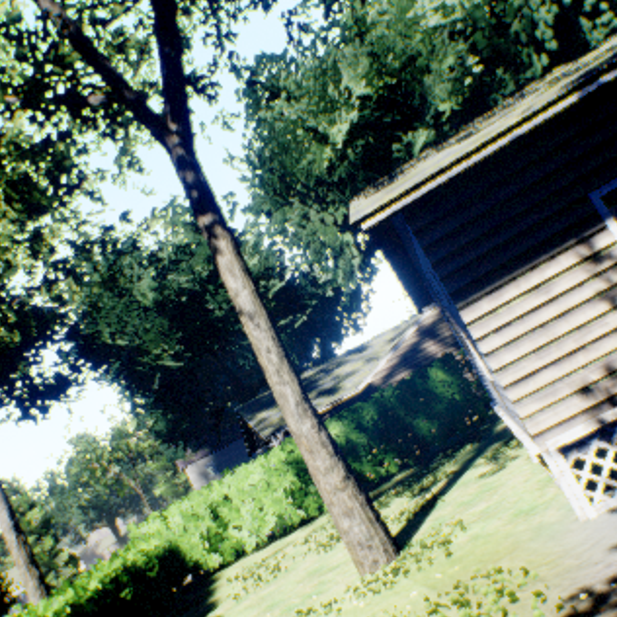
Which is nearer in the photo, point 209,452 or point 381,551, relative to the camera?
point 381,551

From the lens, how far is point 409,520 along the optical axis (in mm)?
13382

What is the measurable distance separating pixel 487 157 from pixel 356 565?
7.34 meters

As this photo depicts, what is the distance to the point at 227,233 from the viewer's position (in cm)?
1198

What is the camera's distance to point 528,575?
6.93m

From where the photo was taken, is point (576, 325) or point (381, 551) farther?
point (381, 551)

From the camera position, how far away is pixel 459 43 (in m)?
29.2

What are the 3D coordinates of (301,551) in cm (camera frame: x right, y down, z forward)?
(-20, 676, 1679)

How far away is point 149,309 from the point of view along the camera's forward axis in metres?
52.3

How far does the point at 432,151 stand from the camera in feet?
41.1

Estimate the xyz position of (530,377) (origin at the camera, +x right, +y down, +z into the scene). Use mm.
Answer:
(2837, 915, 8006)

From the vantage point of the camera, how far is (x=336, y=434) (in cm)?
2305

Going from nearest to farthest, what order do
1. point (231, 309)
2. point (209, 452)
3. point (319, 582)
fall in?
1. point (319, 582)
2. point (231, 309)
3. point (209, 452)

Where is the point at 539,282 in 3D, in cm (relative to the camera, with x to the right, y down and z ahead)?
(296, -31, 809)

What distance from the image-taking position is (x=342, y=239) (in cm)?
3665

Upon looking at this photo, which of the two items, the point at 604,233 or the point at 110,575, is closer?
the point at 604,233

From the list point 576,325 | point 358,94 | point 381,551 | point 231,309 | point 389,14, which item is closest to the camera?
point 576,325

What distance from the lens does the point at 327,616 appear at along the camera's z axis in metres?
9.45

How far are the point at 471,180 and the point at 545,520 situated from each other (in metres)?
4.77

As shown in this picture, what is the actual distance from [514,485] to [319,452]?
3.76m

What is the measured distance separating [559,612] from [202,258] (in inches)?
1914

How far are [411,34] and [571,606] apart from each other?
30.6m

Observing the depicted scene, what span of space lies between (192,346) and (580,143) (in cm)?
4809
